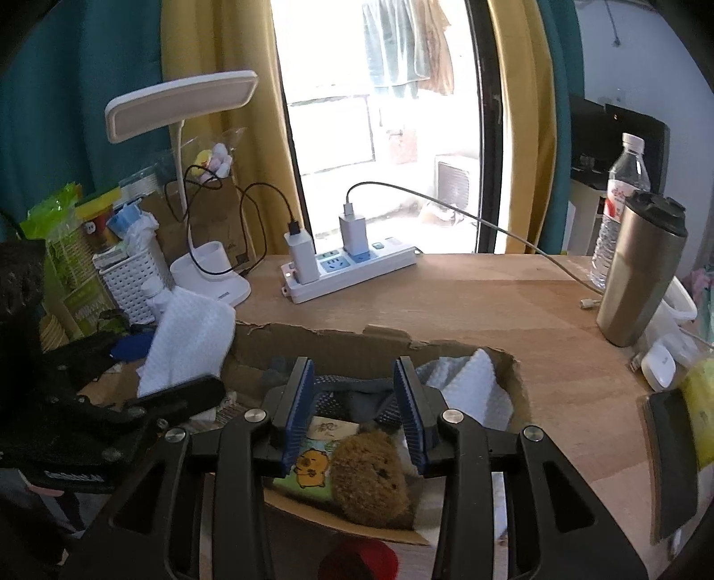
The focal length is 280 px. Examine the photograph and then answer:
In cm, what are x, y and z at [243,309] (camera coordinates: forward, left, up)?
(36.2, 15.2, -2.5)

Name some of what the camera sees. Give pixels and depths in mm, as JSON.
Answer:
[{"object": "brown plush", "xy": [366, 478], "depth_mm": 130}, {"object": "torn cardboard box", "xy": [339, 348], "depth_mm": 209}, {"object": "cartoon-printed pack", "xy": [313, 464], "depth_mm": 159}, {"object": "white-grey cloth", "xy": [469, 384], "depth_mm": 159}, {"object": "grey glove", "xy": [357, 395], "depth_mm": 198}, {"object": "white power strip", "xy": [348, 272], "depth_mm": 362}]

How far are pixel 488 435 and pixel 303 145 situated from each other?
6.624 ft

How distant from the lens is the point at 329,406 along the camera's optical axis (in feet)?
0.645

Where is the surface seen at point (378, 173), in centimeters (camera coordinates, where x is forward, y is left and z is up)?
(182.4, -18.5, 83.8)

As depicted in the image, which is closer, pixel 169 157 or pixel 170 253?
pixel 170 253

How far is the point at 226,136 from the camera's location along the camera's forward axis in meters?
0.377

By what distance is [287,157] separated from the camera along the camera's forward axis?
46.4 cm

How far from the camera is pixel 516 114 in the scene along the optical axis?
589 mm

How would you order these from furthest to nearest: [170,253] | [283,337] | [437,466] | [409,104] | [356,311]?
[409,104] > [170,253] > [356,311] > [283,337] > [437,466]

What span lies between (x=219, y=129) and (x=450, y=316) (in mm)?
535

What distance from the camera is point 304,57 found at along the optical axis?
50.30 inches

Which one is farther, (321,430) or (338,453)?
(321,430)

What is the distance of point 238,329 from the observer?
23.4 centimetres

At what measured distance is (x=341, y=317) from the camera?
328 millimetres

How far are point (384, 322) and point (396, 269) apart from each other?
108 mm

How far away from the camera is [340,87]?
138.7cm

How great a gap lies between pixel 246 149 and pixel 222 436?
0.500 meters
